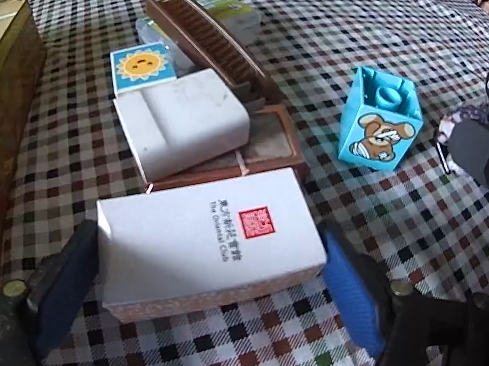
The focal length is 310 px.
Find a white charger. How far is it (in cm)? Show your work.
Location: (186, 124)
Edges: (127, 139), (236, 96)
Apparent span = √((236 - 127)² + (139 - 96)²) = 117 px
True span ≈ 4.6 cm
Depth = focal length × true span / apparent span = 310 × 4.6 / 117 = 12.2 cm
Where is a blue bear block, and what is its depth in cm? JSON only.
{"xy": [381, 129], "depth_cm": 12.4}
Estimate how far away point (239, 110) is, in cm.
12.2
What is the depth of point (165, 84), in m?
0.133
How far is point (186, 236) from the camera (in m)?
0.101
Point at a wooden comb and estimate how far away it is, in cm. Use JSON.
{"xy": [212, 42], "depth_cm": 16.9}
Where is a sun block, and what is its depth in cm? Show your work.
Location: (143, 67)
Edges: (111, 74), (171, 57)
Apparent span = √((171 - 111)² + (74 - 57)²) = 62 px
True span ≈ 3.2 cm
Depth = focal length × true span / apparent span = 310 × 3.2 / 62 = 16.0 cm
